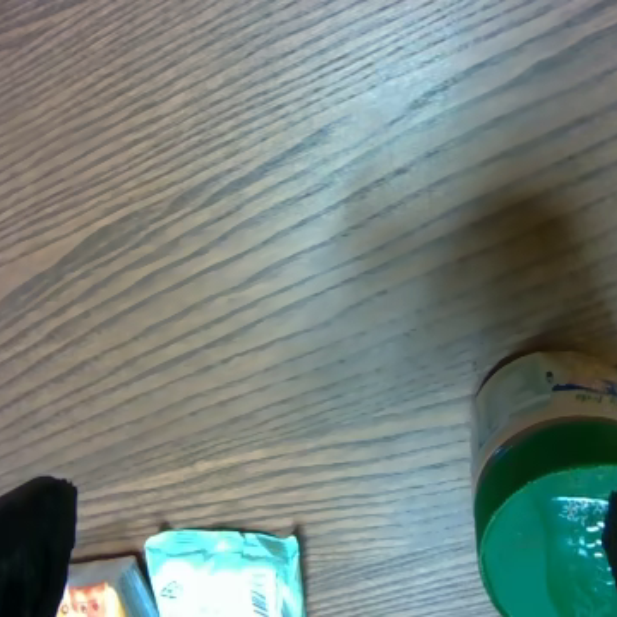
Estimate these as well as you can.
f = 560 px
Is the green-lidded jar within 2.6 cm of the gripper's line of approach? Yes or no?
No.
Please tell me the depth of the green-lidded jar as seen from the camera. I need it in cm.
The green-lidded jar lies at roughly 14.6 cm from the camera.
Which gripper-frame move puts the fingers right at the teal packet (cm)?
From the current fingertip position, the teal packet is reached by moving 5.8 cm to the left, 15.5 cm down and 11.6 cm forward.
